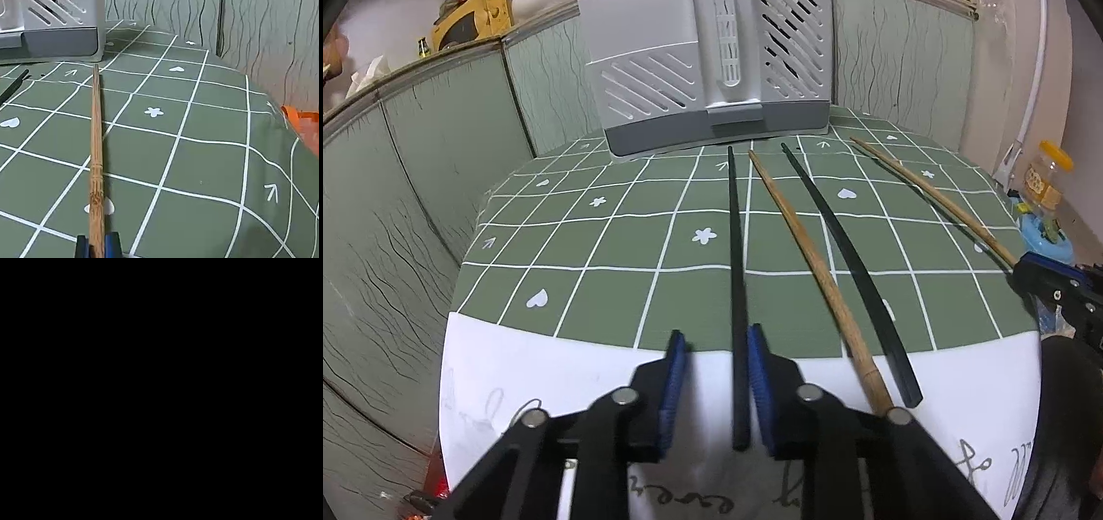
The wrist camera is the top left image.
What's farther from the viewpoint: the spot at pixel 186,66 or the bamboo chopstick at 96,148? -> The spot at pixel 186,66
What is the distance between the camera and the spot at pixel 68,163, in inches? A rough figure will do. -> 7 inches
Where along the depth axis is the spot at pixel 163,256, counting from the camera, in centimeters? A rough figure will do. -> 13 centimeters
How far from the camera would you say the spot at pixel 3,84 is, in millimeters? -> 270 millimeters
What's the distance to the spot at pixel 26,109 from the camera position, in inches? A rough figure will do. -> 9 inches
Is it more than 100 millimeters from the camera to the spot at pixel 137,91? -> Yes
